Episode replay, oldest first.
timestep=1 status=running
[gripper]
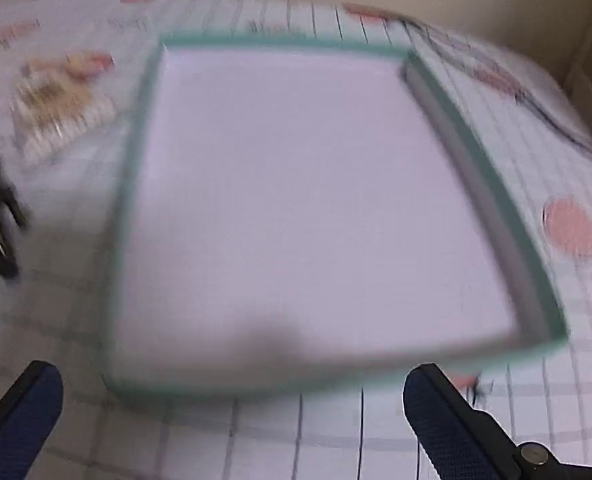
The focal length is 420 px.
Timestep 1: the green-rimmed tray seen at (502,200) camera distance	0.248 m
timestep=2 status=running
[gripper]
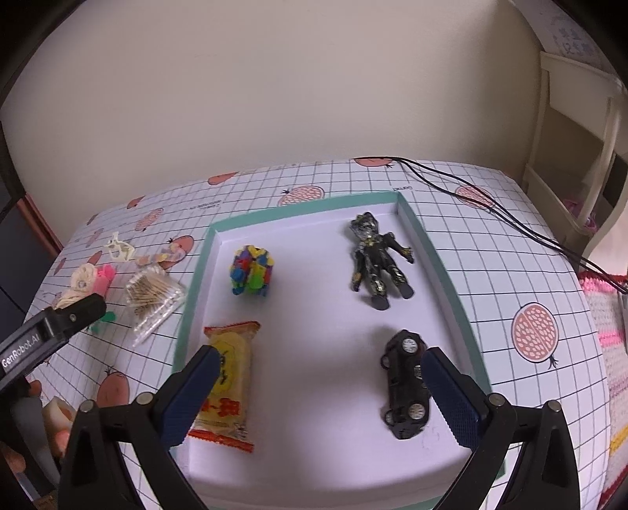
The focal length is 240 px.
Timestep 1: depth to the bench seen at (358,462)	0.167 m
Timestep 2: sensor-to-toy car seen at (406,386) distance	0.136 m
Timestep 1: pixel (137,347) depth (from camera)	0.183 m
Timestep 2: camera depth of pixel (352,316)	0.202 m
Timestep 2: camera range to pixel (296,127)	0.393 m
